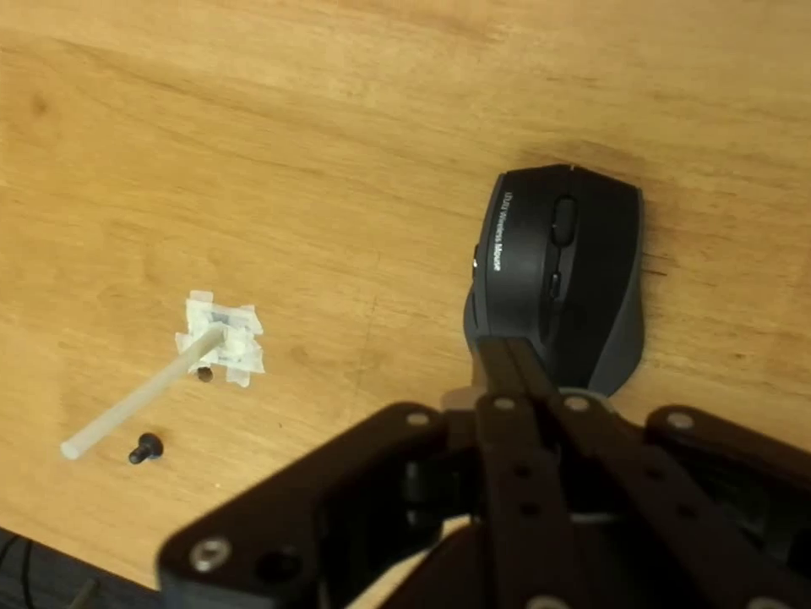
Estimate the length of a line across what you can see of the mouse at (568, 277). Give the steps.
True span ≈ 6.3 cm
Edge pixels: (474, 261), (641, 290)
Span in pixels = √((641 − 474)² + (290 − 261)²) = 169 px
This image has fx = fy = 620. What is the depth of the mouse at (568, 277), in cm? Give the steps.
Distance from the camera = focal length × true span ÷ span in pixels = 620 × 6.3 ÷ 169 = 23.1 cm
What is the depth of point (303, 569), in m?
0.09
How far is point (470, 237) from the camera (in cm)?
26.5
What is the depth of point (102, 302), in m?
0.33
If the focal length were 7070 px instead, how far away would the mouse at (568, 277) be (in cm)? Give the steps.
Distance from the camera = focal length × true span ÷ span in pixels = 7070 × 6.3 ÷ 169 = 263.6 cm
